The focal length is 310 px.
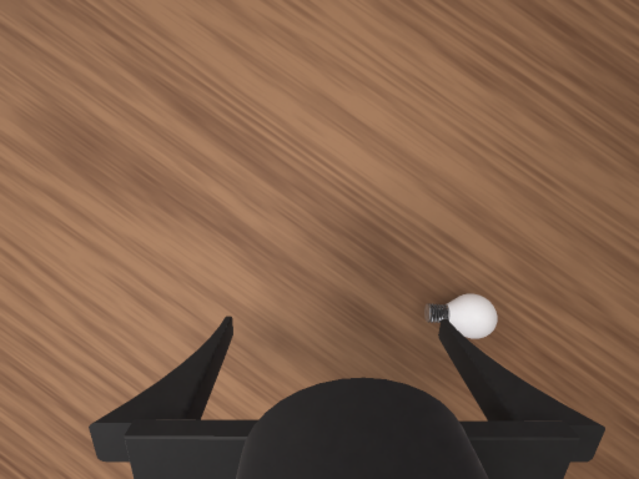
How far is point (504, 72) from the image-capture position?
0.201 metres

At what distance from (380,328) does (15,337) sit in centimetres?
25.9

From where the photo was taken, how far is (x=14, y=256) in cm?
22.2

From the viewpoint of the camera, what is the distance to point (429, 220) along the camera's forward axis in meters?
0.207

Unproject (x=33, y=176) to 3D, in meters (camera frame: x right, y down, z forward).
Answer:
(-0.200, -0.044, 0.220)

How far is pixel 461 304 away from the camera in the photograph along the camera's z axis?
18.9 cm

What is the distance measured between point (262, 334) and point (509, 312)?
166mm

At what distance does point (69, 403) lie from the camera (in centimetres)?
22.4

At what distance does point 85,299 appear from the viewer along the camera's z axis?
22.1 cm

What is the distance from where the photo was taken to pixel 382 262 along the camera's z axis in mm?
210

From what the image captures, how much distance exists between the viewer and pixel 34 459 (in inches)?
8.95

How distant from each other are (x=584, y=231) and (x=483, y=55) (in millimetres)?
131

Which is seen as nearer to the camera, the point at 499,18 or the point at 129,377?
the point at 499,18

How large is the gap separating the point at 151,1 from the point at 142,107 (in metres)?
0.071

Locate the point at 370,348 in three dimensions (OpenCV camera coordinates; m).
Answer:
(0.034, 0.074, 0.212)
